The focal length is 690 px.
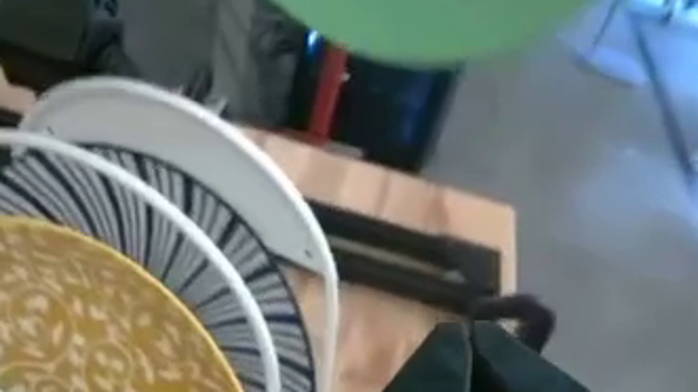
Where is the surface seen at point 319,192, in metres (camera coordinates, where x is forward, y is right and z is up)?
(0.678, -0.027, 0.002)

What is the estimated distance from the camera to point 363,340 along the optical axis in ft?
1.750

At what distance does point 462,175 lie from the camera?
240.5 cm

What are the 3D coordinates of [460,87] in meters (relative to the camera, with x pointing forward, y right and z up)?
(3.028, 0.497, 0.476)

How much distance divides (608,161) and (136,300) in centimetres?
276.8

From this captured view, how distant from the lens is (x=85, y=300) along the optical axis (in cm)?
29.9

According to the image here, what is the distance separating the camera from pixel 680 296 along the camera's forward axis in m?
2.112

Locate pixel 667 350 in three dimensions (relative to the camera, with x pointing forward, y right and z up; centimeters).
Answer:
(188.1, 92.2, -44.7)

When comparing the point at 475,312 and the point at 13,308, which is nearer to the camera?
the point at 13,308

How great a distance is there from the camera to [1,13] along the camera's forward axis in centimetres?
51.3

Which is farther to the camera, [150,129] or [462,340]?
[150,129]

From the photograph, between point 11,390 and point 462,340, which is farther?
point 11,390

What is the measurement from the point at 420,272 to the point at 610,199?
2.153 meters

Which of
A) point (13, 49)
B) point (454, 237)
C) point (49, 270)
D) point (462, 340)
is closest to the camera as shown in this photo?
point (462, 340)

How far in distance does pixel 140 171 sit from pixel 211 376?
0.105 metres

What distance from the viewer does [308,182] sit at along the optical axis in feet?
2.258

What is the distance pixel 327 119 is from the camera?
7.288 feet

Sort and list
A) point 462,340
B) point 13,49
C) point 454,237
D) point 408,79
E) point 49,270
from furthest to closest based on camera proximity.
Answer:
point 408,79
point 454,237
point 13,49
point 49,270
point 462,340

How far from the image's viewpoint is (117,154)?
12.96 inches

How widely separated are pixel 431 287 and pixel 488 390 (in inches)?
19.58

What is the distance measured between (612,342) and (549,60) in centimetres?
209.2

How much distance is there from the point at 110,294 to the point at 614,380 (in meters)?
1.711

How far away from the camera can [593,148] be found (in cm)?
285.0
